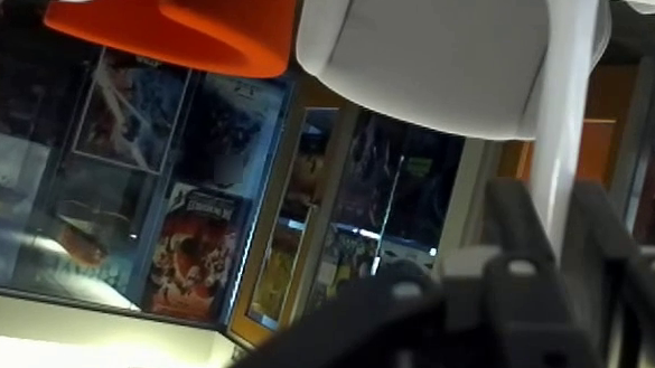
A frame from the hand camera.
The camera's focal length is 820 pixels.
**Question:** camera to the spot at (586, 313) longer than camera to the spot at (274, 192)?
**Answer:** No.

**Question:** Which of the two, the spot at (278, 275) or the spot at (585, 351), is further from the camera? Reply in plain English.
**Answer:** From the camera's viewpoint, the farther of the spot at (278, 275) and the spot at (585, 351) is the spot at (278, 275).

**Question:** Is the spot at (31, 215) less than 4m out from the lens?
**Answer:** No.

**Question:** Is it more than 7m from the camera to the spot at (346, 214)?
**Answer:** No.

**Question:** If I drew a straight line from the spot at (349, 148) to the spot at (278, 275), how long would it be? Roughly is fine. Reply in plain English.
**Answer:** Between the spot at (349, 148) and the spot at (278, 275), the distance is 1.2m.

